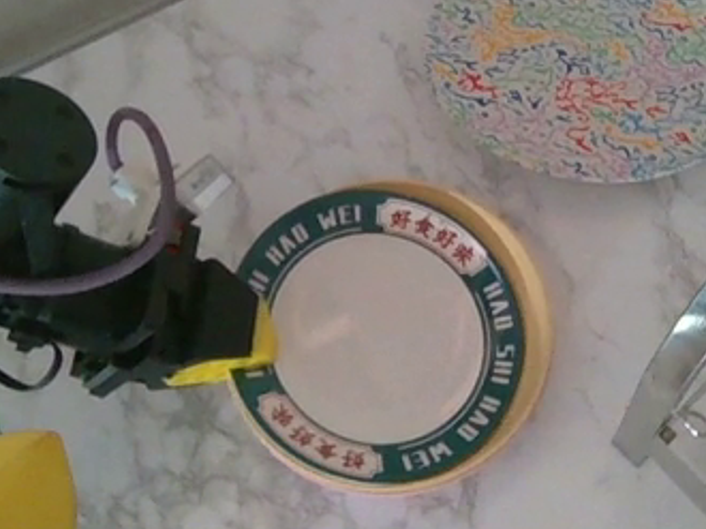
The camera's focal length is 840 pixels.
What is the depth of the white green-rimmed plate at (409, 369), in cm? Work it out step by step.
Real size ≈ 18.9 cm
Edges: (378, 490), (406, 187)
Size in pixels = √((406 − 378)² + (490 − 187)²) = 304 px
Distance from the camera = focal length × real size ÷ size in pixels = 840 × 18.9 ÷ 304 = 52.2 cm
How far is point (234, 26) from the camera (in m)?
0.716
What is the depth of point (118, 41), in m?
0.717
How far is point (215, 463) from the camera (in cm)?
50.2
